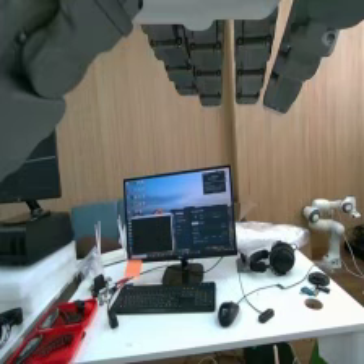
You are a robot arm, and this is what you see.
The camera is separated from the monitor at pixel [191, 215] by 1.08 meters.
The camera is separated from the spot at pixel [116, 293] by 1.05 meters.
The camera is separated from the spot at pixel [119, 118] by 2.81 meters.
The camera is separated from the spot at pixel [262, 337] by 0.72 meters.
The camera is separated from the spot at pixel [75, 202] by 2.87 meters.
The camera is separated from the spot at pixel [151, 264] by 1.27 meters.
